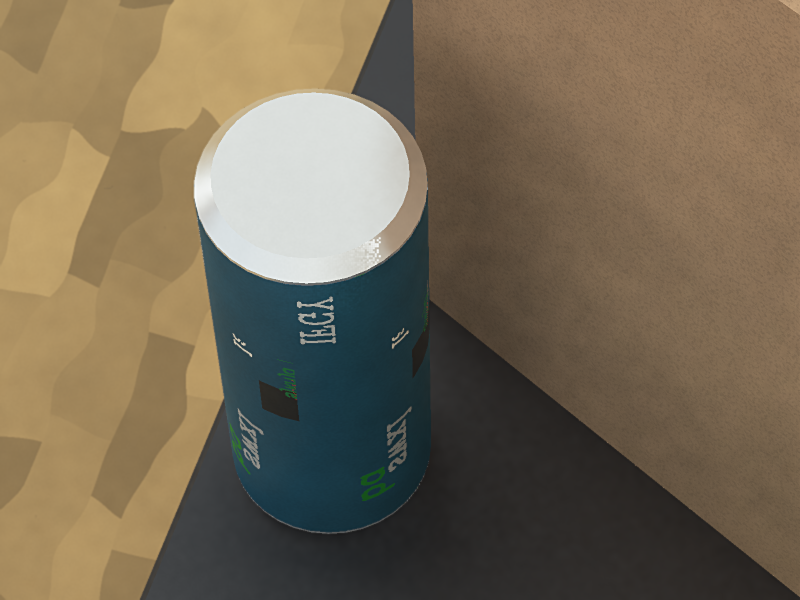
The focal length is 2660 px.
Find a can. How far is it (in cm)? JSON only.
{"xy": [320, 304], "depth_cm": 59.8}
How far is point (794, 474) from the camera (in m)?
0.646
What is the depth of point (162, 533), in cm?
140.5
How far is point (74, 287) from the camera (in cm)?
148.5
